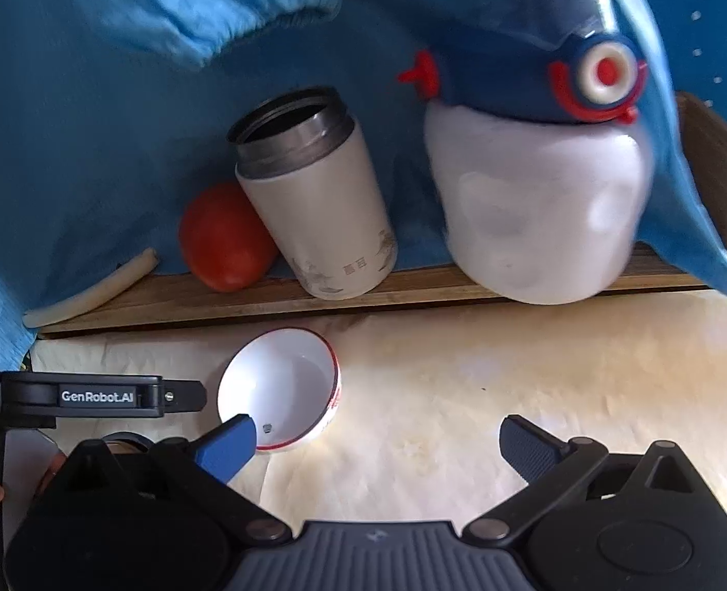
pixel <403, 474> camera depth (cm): 19.4
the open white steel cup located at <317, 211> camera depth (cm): 16.1
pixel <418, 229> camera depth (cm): 20.8
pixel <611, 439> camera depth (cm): 16.6
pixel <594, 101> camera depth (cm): 8.8
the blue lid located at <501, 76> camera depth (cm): 9.7
